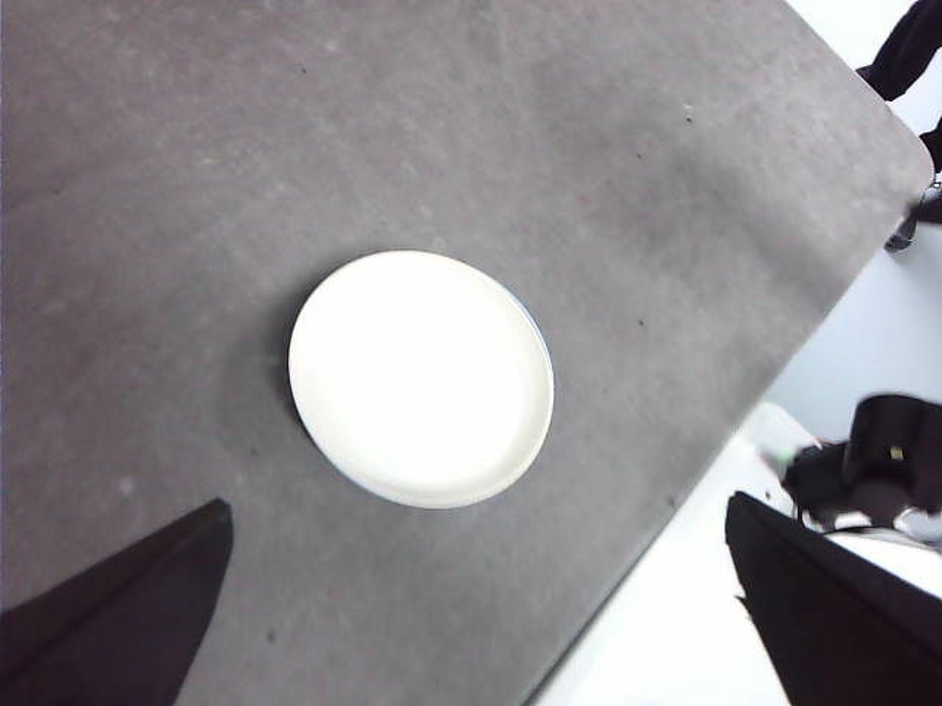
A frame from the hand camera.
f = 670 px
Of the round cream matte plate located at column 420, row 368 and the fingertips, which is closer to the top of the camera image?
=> the round cream matte plate located at column 420, row 368
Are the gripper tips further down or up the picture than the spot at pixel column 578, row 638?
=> up
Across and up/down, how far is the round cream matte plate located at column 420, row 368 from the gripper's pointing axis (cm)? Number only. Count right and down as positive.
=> -4.9, 12.0
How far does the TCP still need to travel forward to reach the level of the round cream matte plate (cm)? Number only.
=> 37.4
